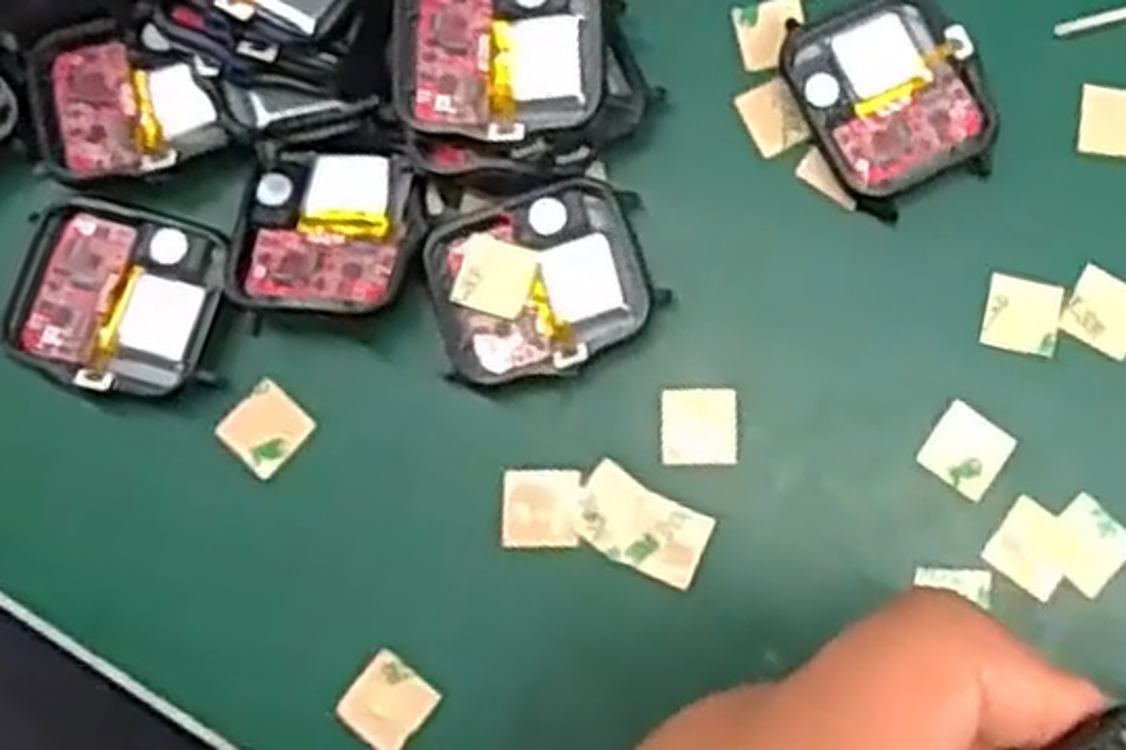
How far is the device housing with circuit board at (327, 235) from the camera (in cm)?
31.2
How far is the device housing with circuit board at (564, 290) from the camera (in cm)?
31.1
